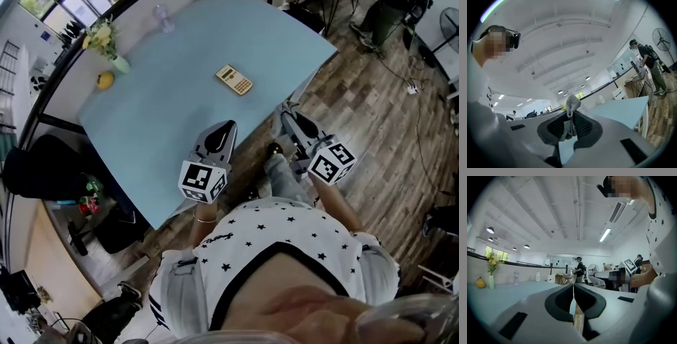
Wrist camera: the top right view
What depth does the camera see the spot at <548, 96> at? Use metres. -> About 4.834 metres.
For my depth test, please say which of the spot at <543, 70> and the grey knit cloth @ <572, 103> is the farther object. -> The more distant is the spot at <543, 70>.
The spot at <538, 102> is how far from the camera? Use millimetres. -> The depth is 4695 millimetres.
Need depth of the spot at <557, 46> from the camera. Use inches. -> That's 81.4 inches.
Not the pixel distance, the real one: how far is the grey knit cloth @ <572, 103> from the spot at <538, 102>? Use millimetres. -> Just about 6195 millimetres.
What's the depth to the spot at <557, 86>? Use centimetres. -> The depth is 567.8 centimetres.
